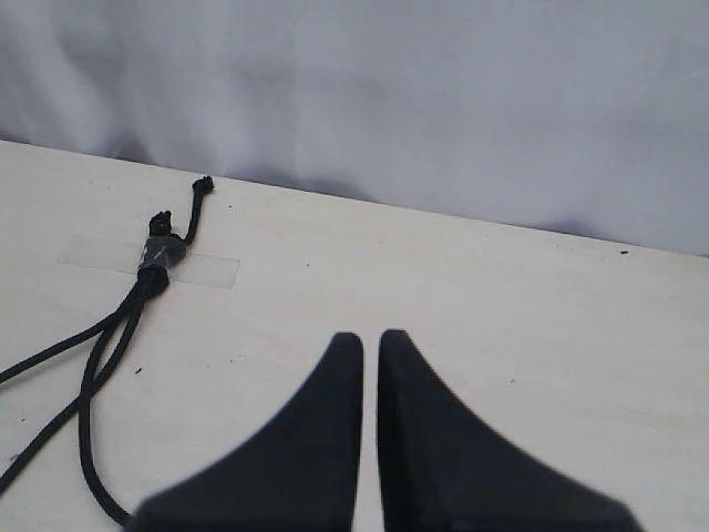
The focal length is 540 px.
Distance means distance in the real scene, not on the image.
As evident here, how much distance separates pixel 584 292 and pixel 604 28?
205mm

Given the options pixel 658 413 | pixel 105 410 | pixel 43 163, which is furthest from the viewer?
pixel 43 163

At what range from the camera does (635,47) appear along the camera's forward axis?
15.12 inches

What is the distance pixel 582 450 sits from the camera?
14.15 inches

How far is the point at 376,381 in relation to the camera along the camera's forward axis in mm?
112

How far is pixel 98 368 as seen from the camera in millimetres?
378

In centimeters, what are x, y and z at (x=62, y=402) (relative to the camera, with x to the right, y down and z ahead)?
(-18.9, 10.4, 35.9)

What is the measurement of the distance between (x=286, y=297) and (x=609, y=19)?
0.30 meters

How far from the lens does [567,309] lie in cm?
44.3

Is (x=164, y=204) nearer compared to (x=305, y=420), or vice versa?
(x=305, y=420)

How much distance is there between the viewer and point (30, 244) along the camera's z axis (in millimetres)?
457

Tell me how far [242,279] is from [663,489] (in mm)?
326

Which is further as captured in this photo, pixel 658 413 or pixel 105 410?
pixel 658 413

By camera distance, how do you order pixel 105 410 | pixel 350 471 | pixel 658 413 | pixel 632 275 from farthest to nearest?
pixel 632 275
pixel 658 413
pixel 105 410
pixel 350 471

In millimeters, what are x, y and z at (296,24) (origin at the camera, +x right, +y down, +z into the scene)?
(-44, -168, 422)

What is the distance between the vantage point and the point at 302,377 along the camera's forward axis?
384 millimetres

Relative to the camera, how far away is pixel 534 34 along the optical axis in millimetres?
391

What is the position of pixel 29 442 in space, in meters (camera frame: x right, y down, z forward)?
(-0.199, 0.123, 0.339)

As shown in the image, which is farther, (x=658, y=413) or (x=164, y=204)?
(x=164, y=204)

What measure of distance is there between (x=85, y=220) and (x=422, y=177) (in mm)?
300

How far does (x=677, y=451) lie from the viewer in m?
0.36

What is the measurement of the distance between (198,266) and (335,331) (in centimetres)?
12.9

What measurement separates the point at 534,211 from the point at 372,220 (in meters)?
0.15
